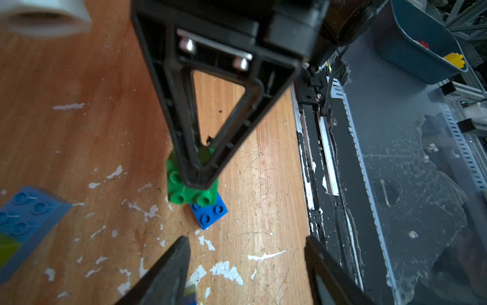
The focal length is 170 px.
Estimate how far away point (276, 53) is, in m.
0.072
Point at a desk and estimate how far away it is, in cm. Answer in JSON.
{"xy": [79, 132], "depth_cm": 18.6}
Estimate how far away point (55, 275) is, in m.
0.147
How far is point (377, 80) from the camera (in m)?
0.396
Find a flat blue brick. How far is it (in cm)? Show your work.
Position in the image: (210, 214)
Endpoints: (196, 218), (224, 203)
Span in the image = √((224 - 196)² + (218 - 203)²) = 32 px
Actual span ≈ 3.3 cm
Distance from the camera = focal length · actual span / span in the image = 170 · 3.3 / 32 = 17.5 cm
